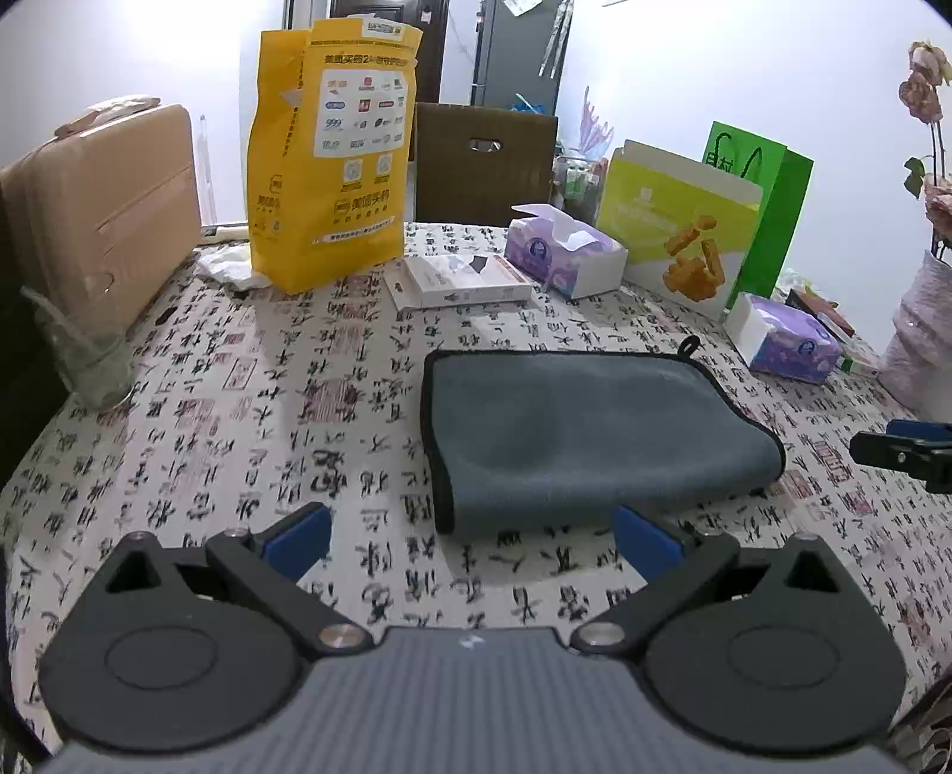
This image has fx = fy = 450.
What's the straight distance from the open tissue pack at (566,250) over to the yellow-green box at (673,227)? 0.161 metres
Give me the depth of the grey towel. 0.330 metres
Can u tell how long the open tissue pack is 0.165 metres
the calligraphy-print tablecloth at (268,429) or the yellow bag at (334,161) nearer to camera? the calligraphy-print tablecloth
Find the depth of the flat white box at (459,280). 0.479 metres
